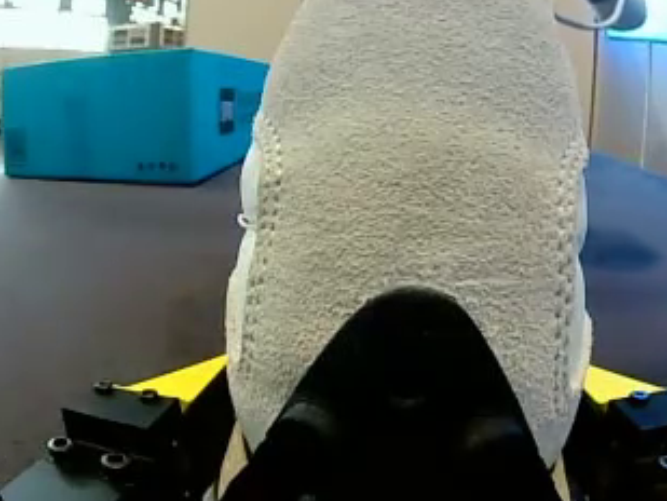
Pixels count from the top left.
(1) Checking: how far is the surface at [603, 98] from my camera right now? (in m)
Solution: About 1.848 meters.
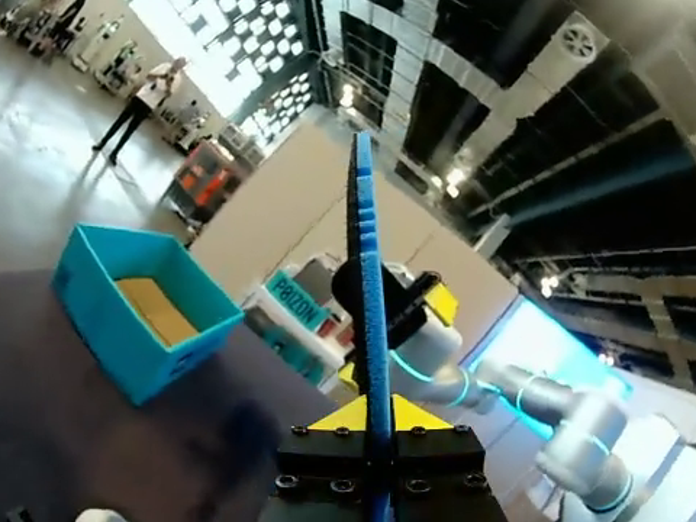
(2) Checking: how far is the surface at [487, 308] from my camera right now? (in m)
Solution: About 2.090 meters.
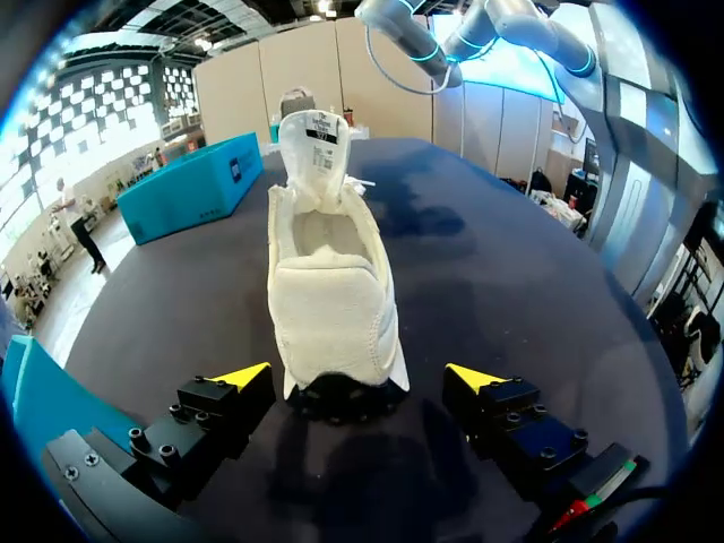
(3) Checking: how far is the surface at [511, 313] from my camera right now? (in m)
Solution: About 0.203 meters.
